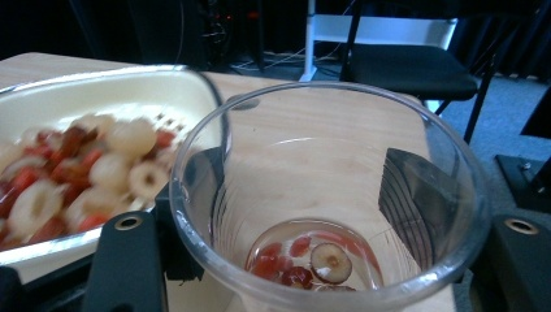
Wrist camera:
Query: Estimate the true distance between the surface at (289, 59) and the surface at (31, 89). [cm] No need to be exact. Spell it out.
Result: two hundred one centimetres
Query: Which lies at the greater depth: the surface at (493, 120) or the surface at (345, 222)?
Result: the surface at (493, 120)
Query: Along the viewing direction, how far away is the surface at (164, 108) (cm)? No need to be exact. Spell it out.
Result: twenty centimetres
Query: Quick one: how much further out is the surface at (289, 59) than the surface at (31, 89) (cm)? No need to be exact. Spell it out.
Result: one hundred eighty-eight centimetres
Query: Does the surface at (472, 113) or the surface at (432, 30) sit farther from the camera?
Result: the surface at (432, 30)
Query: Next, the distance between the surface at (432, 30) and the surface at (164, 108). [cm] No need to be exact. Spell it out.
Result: one hundred seventy-two centimetres
